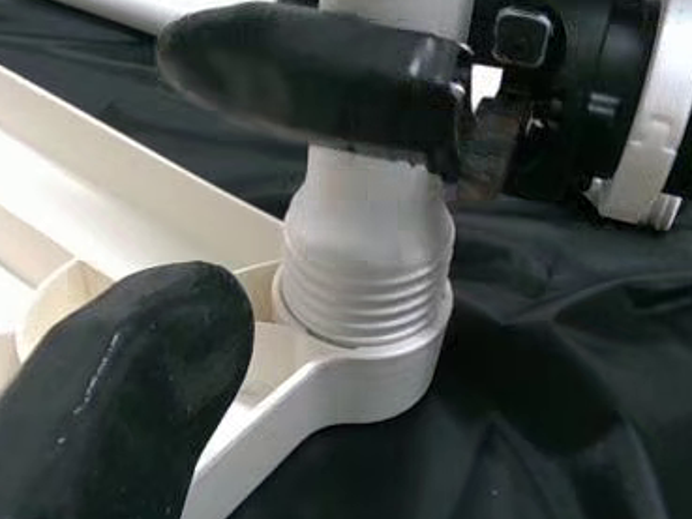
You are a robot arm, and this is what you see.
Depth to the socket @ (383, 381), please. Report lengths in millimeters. 210 mm
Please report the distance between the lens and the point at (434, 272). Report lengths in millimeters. 202 mm
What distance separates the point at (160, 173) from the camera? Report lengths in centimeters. 26 cm
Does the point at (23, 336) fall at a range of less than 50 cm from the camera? Yes
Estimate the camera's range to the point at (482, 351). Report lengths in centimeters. 24 cm
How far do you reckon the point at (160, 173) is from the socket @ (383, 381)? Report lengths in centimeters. 11 cm
